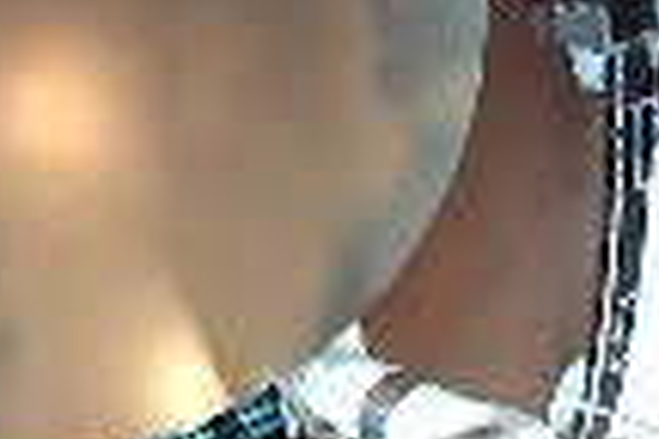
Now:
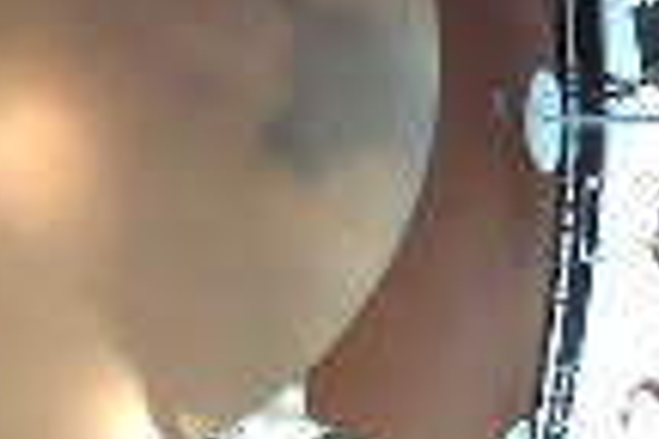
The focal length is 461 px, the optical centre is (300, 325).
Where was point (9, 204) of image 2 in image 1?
[39, 166]
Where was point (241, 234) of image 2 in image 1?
[285, 171]
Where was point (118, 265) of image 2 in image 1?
[158, 213]
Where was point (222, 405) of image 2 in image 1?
[279, 351]
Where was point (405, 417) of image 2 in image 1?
[465, 358]
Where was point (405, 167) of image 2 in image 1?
[453, 90]
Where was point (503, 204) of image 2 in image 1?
[553, 141]
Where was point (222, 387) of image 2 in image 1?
[277, 331]
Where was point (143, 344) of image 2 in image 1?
[192, 290]
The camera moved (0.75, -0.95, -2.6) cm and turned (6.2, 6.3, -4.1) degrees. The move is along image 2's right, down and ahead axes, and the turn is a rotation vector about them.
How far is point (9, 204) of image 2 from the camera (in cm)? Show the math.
In image 1: (39, 166)
Lens distortion: too large to triangulate
Estimated depth ≈ 31.0 cm
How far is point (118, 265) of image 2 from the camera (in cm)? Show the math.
In image 1: (158, 213)
Lens distortion: too large to triangulate
Estimated depth ≈ 37.7 cm
